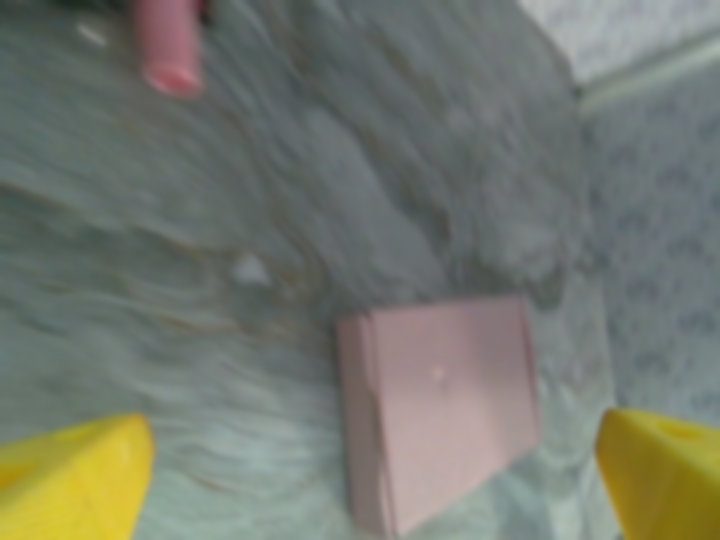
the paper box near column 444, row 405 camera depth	30.3 centimetres.
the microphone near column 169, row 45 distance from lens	20.3 centimetres.
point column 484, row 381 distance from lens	34.1 centimetres.
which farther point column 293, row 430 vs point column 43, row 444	Point column 293, row 430.
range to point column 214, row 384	22.8 centimetres.
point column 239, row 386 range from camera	23.7 centimetres.
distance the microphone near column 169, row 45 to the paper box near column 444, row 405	26.5 centimetres.
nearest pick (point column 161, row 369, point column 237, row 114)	Point column 161, row 369.
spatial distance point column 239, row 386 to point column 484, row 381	19.2 centimetres.
